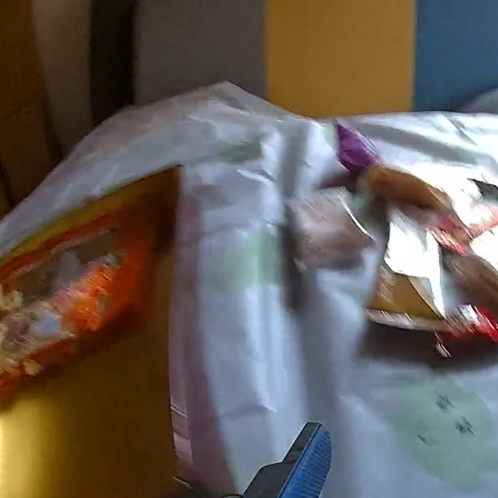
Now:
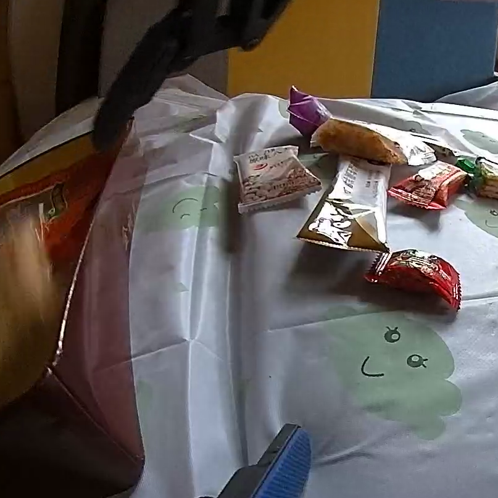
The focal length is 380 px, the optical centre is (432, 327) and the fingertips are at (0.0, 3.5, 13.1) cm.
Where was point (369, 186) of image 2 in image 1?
[420, 240]
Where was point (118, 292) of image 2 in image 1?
[197, 357]
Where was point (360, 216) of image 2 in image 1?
[418, 284]
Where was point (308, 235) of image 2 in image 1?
[371, 305]
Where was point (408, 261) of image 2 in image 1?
[459, 323]
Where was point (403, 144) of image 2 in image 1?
[450, 190]
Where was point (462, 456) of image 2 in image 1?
out of view
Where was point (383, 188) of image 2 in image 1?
[434, 242]
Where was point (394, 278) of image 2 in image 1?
[447, 347]
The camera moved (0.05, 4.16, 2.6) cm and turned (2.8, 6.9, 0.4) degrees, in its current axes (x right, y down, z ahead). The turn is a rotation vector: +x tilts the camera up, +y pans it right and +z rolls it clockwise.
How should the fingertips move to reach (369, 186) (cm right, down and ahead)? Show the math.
Match in image 1: (420, 240)
Lens distortion: too large to triangulate
Depth by eye ≈ 21.4 cm
Right of the camera ≈ -3.7 cm
Down from the camera ≈ -8.4 cm
From the fingertips = (right, down, depth) - fingertips = (-3.7, -8.4, 21.4) - (0.0, 3.5, 13.1) = (-3.7, -11.9, 8.3) cm
Between the fingers? no
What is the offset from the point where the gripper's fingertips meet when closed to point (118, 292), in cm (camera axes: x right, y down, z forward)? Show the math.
Match in image 1: (197, 357)
Lens distortion: too large to triangulate
Depth by eye ≈ 12.0 cm
Right of the camera ≈ -13.4 cm
Down from the camera ≈ -1.5 cm
From the fingertips = (right, down, depth) - fingertips = (-13.4, -1.5, 12.0) - (0.0, 3.5, 13.1) = (-13.4, -5.0, -1.1) cm
Between the fingers? no
